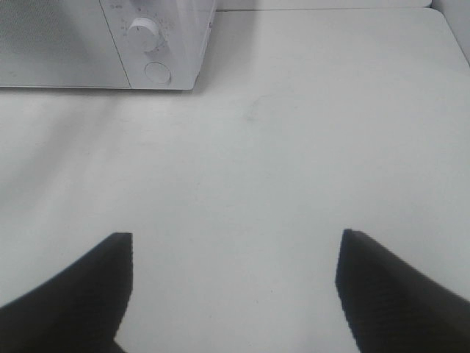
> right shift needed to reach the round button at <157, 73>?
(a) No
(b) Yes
(a)
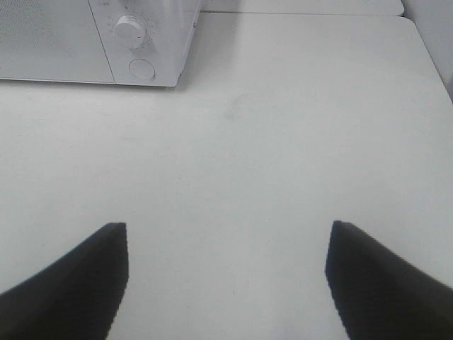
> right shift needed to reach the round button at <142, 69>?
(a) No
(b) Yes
(a)
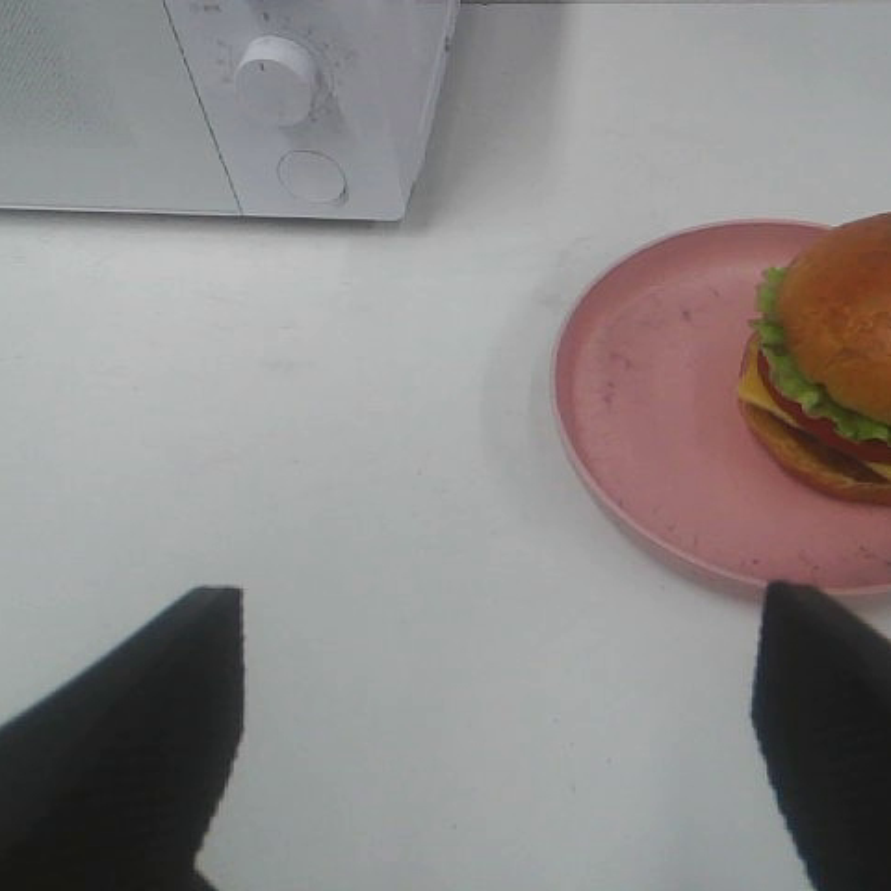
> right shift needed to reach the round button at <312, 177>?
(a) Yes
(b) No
(b)
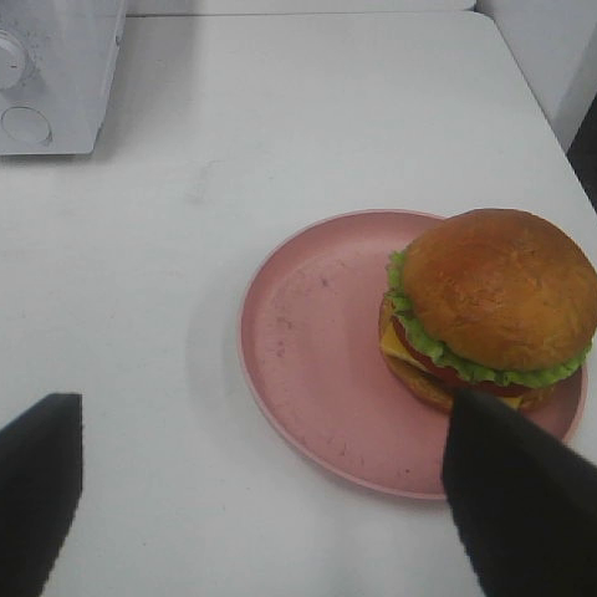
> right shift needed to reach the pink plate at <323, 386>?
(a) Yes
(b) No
(a)
